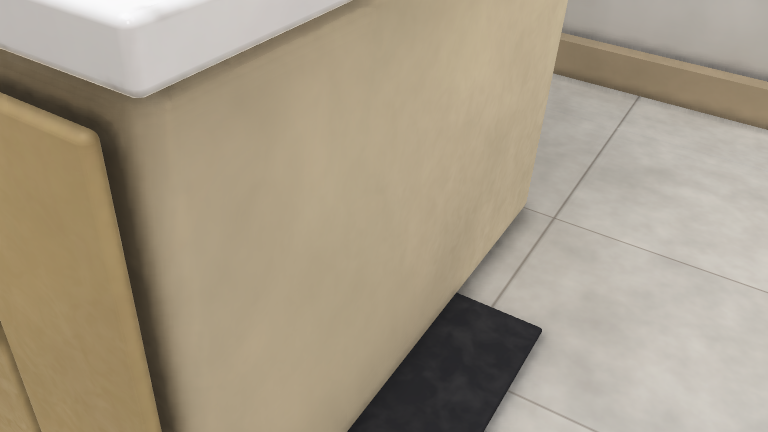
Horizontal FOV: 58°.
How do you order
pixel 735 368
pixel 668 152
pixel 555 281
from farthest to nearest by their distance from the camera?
pixel 668 152
pixel 555 281
pixel 735 368

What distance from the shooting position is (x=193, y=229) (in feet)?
2.076

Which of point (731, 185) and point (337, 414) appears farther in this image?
point (731, 185)

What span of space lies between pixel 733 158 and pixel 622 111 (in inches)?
15.13

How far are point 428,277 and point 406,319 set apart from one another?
89 mm

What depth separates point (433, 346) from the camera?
136.1 cm

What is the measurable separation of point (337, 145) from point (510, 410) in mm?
693

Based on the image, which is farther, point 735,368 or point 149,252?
point 735,368

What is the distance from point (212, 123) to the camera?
0.606 m

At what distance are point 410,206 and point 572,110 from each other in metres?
1.389

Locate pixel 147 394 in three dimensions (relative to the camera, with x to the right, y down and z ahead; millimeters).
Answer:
(-245, 185, 715)

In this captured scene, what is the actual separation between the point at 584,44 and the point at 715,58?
0.429m

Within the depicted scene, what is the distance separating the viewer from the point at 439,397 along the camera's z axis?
1.258m

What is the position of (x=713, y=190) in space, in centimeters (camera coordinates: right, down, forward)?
(92.0, -7.1, 193.0)

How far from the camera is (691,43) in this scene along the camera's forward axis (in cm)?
233.1

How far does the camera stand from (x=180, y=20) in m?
0.458

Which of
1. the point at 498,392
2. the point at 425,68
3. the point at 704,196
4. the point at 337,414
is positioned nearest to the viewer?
the point at 425,68

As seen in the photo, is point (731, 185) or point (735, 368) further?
point (731, 185)

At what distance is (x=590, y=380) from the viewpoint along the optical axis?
4.383 ft

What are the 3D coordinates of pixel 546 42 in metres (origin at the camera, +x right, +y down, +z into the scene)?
(0.339, -0.362, 1.440)

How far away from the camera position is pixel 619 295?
154.5 centimetres

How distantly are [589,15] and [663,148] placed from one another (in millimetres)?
627

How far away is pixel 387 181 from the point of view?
974mm
